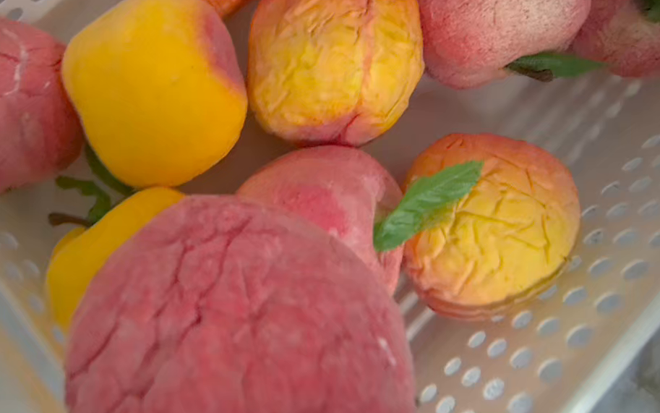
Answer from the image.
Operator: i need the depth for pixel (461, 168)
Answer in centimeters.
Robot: It's about 18.4 centimeters away.
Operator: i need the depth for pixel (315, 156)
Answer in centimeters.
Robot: It's about 17.6 centimeters away.
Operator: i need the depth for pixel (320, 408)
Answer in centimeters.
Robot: It's about 7.1 centimeters away.
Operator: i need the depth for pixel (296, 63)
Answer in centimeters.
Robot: It's about 16.9 centimeters away.
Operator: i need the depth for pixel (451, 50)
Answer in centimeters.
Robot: It's about 19.9 centimeters away.
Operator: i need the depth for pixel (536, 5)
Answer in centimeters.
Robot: It's about 18.3 centimeters away.
